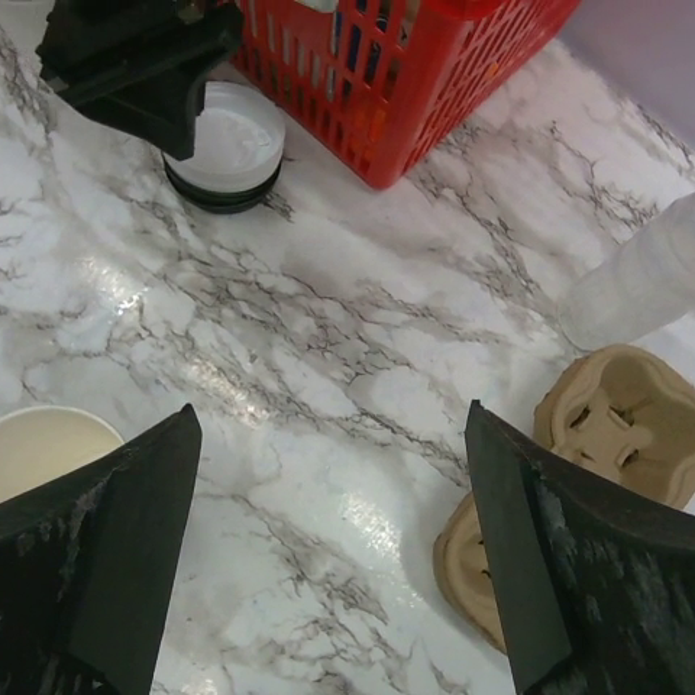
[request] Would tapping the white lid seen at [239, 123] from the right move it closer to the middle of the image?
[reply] no
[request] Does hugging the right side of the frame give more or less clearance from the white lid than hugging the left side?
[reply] more
